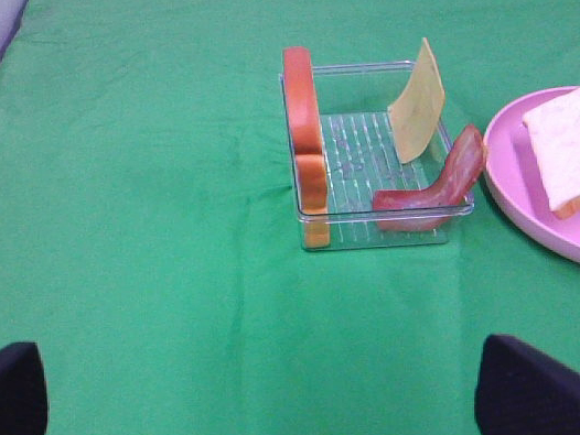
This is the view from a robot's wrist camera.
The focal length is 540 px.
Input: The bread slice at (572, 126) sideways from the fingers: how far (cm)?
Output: right: 26.3 cm
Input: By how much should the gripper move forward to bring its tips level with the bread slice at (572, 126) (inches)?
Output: 13.8 in
